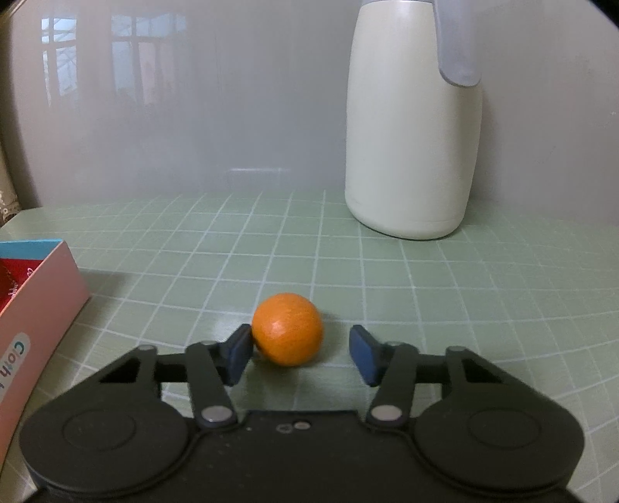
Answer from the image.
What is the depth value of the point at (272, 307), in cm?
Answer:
Approx. 14.4 centimeters
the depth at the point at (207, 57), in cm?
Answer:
Approx. 28.0 centimeters
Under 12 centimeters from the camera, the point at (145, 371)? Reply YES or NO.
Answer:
YES
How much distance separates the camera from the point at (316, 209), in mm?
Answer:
Approx. 307 millimeters
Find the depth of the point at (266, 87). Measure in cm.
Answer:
Approx. 30.0 centimeters
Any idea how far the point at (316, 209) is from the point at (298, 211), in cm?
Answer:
Approx. 1.9 centimeters
